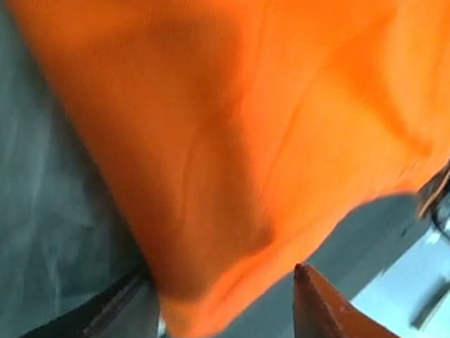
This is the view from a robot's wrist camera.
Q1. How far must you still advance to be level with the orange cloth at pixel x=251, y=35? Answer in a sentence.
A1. Counting only the direction the gripper points, the orange cloth at pixel x=251, y=35 is ahead of the jaw tips by 0.6in.

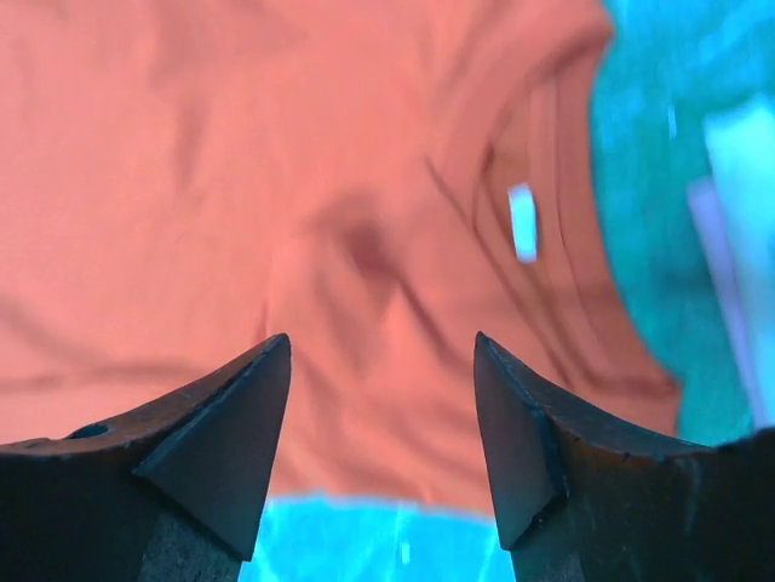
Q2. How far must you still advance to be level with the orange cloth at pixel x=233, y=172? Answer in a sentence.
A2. Counting only the direction the gripper points, the orange cloth at pixel x=233, y=172 is ahead of the jaw tips by 4.9in.

